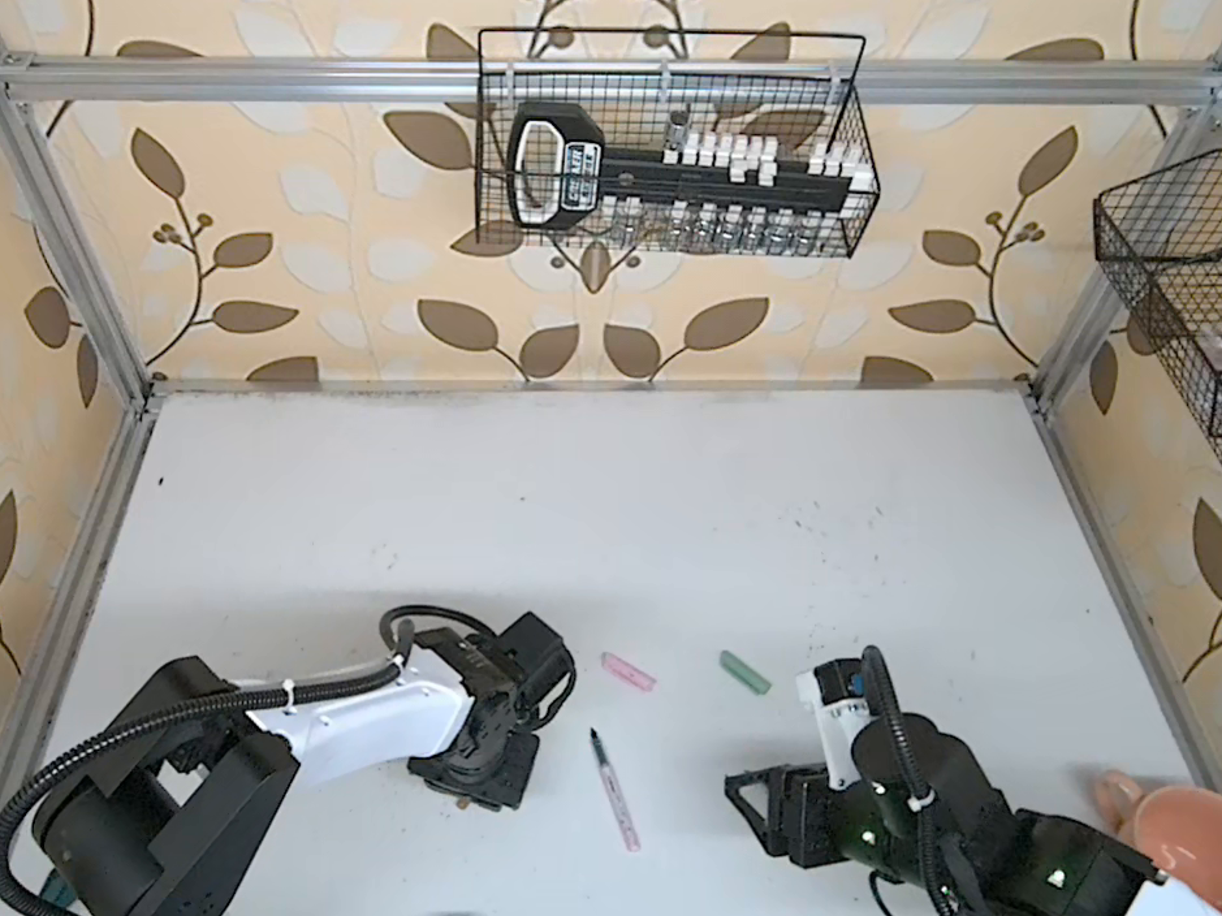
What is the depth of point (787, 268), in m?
1.131
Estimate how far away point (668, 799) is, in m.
0.877
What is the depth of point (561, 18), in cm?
90.2
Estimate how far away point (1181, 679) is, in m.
1.016
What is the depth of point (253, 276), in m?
1.130
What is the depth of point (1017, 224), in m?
1.069
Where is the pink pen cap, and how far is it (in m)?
(624, 669), 0.966 m
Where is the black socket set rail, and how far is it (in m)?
(561, 168), 0.847 m
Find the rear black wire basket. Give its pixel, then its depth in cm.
(590, 143), 82.5 cm
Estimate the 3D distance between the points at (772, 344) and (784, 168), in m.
0.396
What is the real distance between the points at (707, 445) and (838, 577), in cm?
23.9
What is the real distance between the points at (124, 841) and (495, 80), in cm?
73.1
